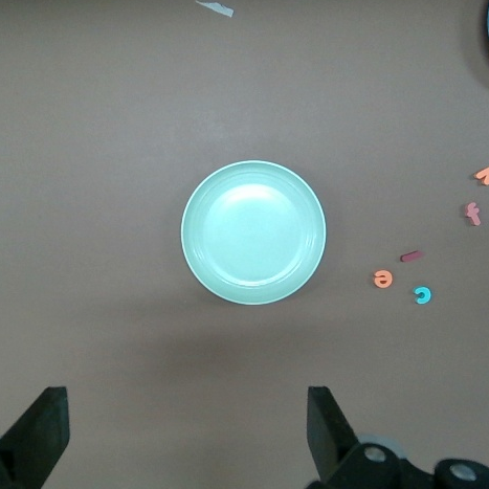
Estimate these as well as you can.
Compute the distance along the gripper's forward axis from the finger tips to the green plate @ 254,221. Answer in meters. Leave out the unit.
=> 0.412
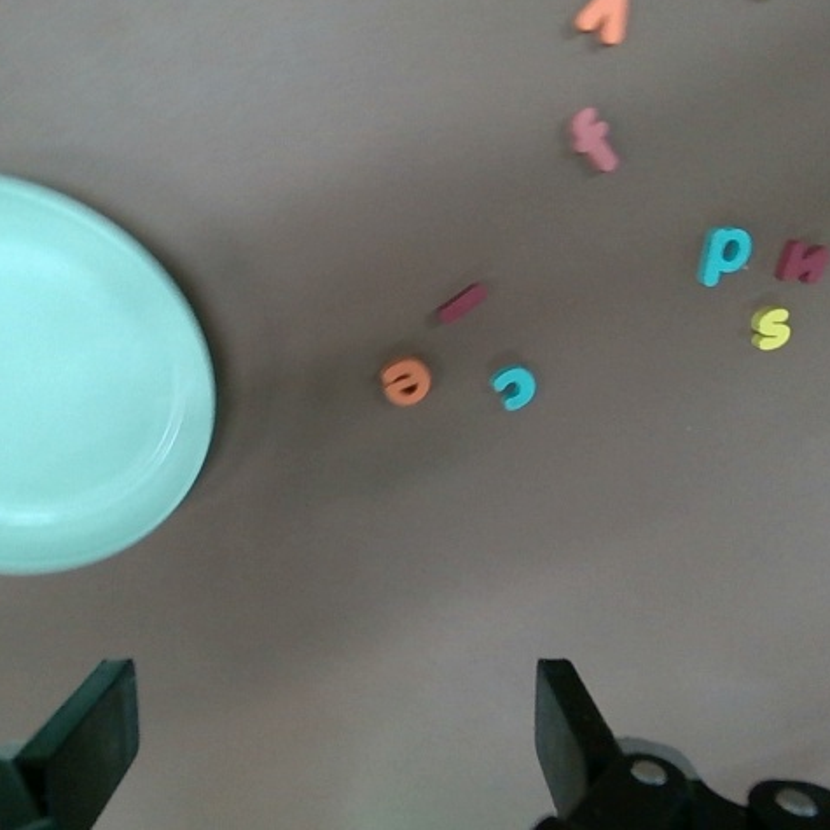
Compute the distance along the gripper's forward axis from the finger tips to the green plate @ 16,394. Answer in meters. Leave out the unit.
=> 0.176
